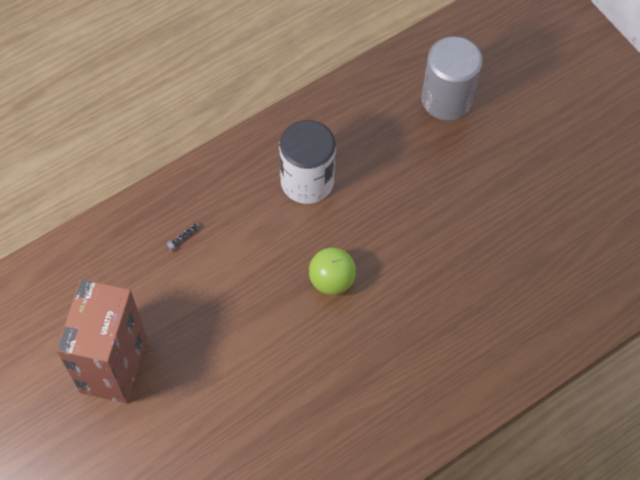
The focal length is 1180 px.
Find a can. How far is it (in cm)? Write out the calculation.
Location: (451, 77)
Edges: (444, 119), (459, 37)
Apparent size = sqrt((459 - 444)**2 + (119 - 37)**2) = 83 px
Real size ~ 12.3 cm
Depth = focal length * real size / apparent size = 1180 * 12.3 / 83 = 174.9 cm
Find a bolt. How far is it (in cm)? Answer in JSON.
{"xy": [181, 237], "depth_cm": 159.8}
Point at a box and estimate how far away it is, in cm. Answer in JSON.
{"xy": [102, 341], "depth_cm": 137.1}
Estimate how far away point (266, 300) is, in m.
1.573
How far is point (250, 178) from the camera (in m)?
1.651
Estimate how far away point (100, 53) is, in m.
2.469
